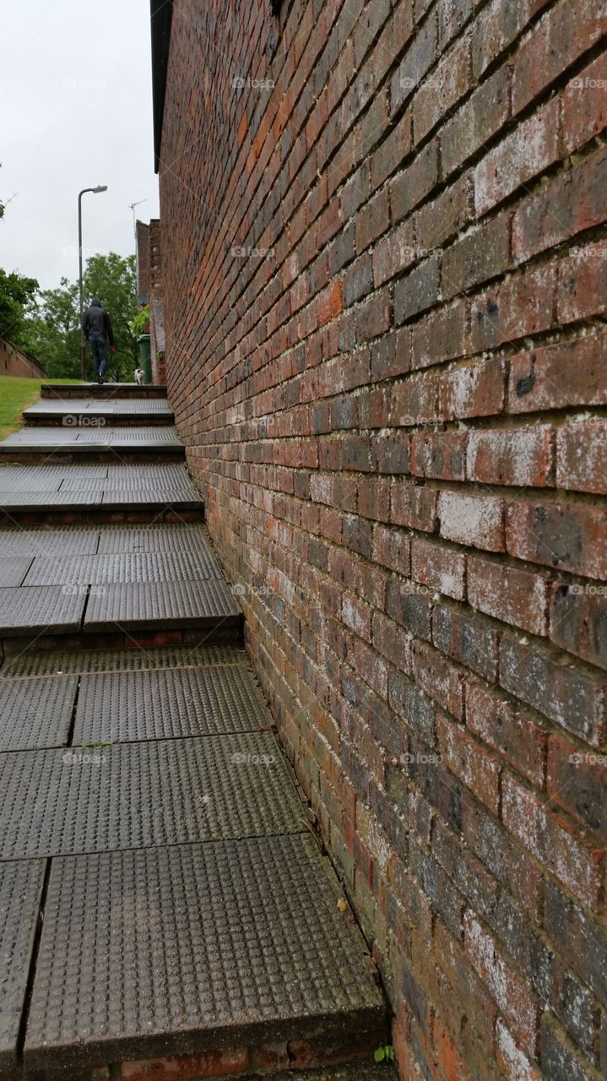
> Tell me the actual length of the grey paving slab near (193,950).
A. 0.56 m
B. 1.57 m
C. 0.33 m
D. 0.94 m
A
> Report the depth value at the grey paving slab near (193,950).
A. 2.64 m
B. 1.79 m
B
